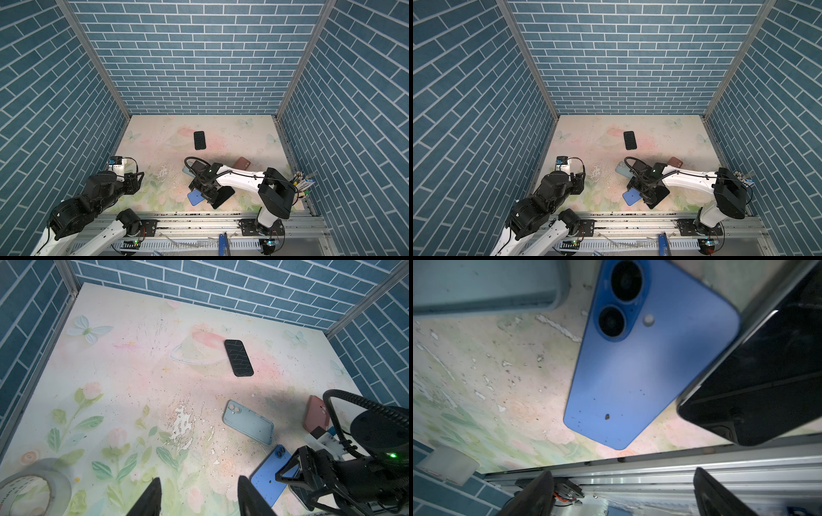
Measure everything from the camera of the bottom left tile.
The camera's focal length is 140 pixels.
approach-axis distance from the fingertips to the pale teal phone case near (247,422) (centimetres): 28
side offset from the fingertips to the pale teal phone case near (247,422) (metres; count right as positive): 0.15
